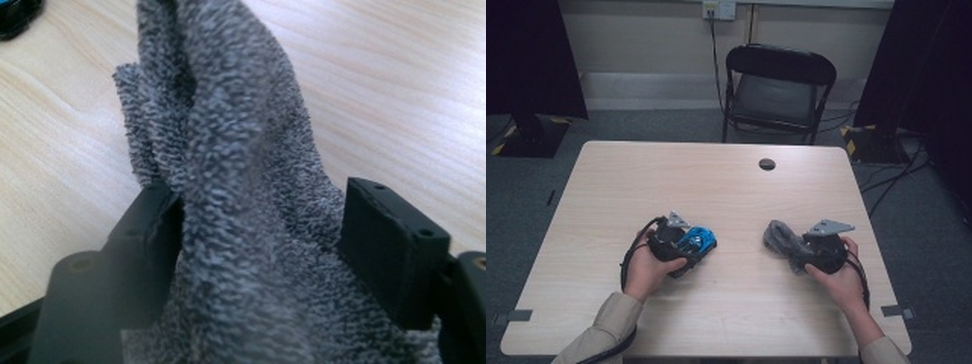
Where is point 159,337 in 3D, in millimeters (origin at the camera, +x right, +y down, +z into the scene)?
(-23, 43, 89)

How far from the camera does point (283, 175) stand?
0.12m

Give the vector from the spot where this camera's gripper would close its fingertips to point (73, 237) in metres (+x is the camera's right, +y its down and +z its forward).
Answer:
(-0.072, 0.015, 0.014)

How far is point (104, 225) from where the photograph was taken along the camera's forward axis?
130 mm

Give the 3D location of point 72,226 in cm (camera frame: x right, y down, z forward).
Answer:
(-6.8, 1.8, 12.9)

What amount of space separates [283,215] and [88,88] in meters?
0.12

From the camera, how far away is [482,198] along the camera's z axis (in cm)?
14.9

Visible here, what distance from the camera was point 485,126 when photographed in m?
0.17

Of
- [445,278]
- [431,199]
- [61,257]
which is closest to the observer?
[445,278]

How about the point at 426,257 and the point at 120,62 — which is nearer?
the point at 426,257

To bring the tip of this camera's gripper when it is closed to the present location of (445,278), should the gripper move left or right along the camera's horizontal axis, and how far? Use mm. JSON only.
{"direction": "right", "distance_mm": 36}

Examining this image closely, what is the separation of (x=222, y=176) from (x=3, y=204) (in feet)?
0.36

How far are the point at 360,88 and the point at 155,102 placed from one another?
124 mm

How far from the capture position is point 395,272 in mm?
74

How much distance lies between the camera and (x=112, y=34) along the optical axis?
0.19m

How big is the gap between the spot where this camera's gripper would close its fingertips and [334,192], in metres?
0.03

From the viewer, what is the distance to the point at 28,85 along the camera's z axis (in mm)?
167

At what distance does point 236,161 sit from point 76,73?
0.14 m

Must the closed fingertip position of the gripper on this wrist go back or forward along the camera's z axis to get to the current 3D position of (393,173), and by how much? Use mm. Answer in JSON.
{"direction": "forward", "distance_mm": 39}

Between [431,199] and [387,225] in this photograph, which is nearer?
[387,225]

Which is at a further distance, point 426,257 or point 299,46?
point 299,46

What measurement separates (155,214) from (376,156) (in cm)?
11.6

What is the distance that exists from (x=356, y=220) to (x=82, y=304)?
0.07 meters

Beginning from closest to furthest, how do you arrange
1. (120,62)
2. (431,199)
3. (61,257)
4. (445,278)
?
(445,278) < (61,257) < (431,199) < (120,62)

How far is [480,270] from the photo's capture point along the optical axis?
0.06 meters

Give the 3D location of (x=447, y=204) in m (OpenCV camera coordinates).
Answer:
(0.089, 0.010, 0.146)

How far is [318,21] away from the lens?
209 millimetres
